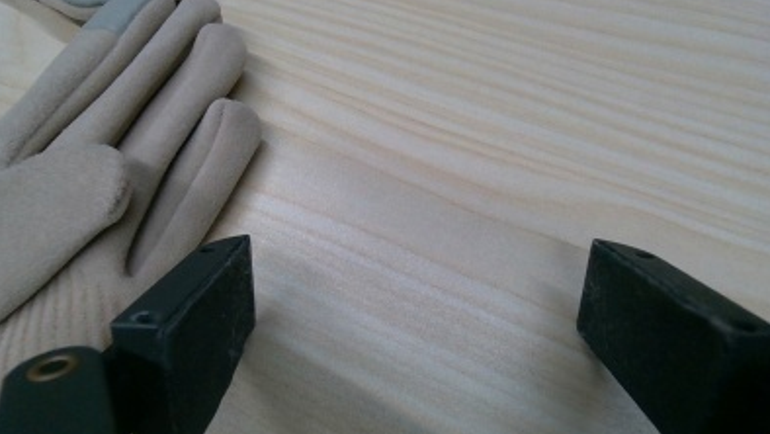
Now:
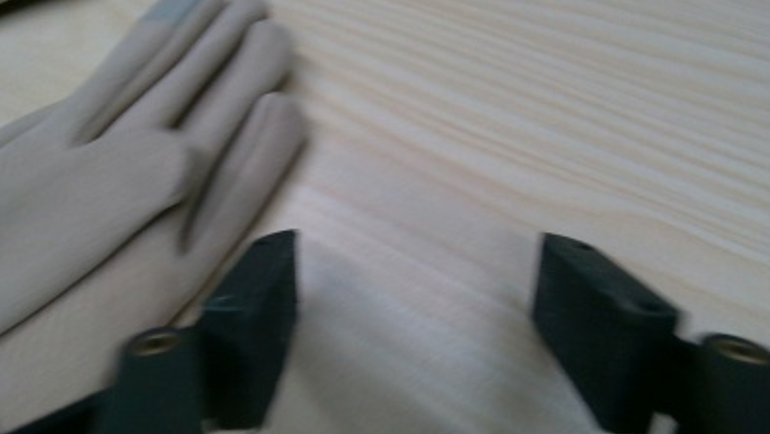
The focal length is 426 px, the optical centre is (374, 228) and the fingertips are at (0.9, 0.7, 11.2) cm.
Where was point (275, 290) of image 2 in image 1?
[206, 302]
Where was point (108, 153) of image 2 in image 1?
[44, 171]
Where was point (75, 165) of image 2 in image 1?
[9, 185]
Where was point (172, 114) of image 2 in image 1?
[114, 126]
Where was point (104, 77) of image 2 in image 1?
[42, 91]
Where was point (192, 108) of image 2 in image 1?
[138, 118]
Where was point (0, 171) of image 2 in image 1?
out of view
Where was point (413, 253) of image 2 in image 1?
[378, 257]
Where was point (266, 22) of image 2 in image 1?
[218, 24]
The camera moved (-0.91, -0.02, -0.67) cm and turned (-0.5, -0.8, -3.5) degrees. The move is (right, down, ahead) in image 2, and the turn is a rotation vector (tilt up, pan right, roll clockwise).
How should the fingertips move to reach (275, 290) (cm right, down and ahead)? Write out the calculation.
Match in image 1: (206, 302)
Lens distortion: small
Corrected for the turn = (206, 302) rotated by (0.5, 0.8, 3.5) degrees = (209, 288)
Parallax in x = 209 - 275 = -66 px
Pixels from centre = 209 - 374 = -165 px
Depth = (focal length * move right - pixels from centre * move ahead) / parallax = (426 * (-0.91) - (-165) * (-0.67)) / (-66) = (-387.66 - 110.55) / (-66) = -498.21 / (-66) = 7.5 cm
Right of the camera = (x - centre x) * depth / focal length = (275 - 374) * 7.5 / 426 = -1.7 cm
Down from the camera = (y - centre y) * depth / focal length = (290 - 228) * 7.5 / 426 = 1.1 cm
Offset = (right, down, depth) - fingertips = (-1.7, 1.1, 7.5) - (0.9, 0.7, 11.2) = (-2.6, 0.4, -3.7) cm
Between the fingers? maybe
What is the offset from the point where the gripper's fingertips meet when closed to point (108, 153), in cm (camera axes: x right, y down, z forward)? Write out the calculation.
Match in image 1: (44, 171)
Lens distortion: small
Corrected for the turn = (44, 171) rotated by (0.5, 0.8, 3.5) degrees = (57, 148)
Parallax in x = 57 - 108 = -51 px
Pixels from centre = 57 - 374 = -317 px
Depth = (focal length * move right - pixels from centre * move ahead) / parallax = (426 * (-0.91) - (-317) * (-0.67)) / (-51) = (-387.66 - 212.39) / (-51) = -600.05 / (-51) = 11.8 cm
Right of the camera = (x - centre x) * depth / focal length = (108 - 374) * 11.8 / 426 = -7.4 cm
Down from the camera = (y - centre y) * depth / focal length = (153 - 228) * 11.8 / 426 = -2.1 cm
Offset = (right, down, depth) - fingertips = (-7.4, -2.1, 11.8) - (0.9, 0.7, 11.2) = (-8.3, -2.8, 0.6) cm
Between the fingers? no
